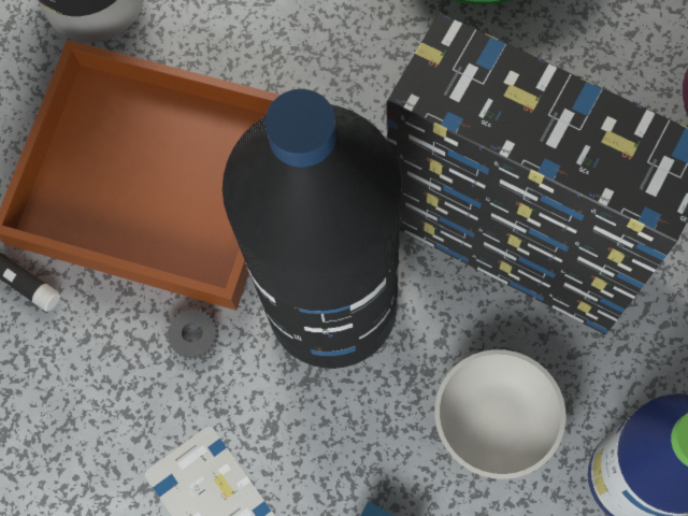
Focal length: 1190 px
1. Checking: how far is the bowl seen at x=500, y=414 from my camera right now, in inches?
30.6 inches.
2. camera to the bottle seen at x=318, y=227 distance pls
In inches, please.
21.7 inches.
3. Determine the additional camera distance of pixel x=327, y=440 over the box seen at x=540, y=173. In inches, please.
6.6 inches.
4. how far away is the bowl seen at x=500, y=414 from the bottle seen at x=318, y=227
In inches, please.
10.9 inches.
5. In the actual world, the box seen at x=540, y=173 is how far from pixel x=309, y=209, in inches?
5.4 inches.
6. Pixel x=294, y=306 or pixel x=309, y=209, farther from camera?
Pixel x=294, y=306.
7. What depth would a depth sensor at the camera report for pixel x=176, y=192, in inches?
32.7 inches.
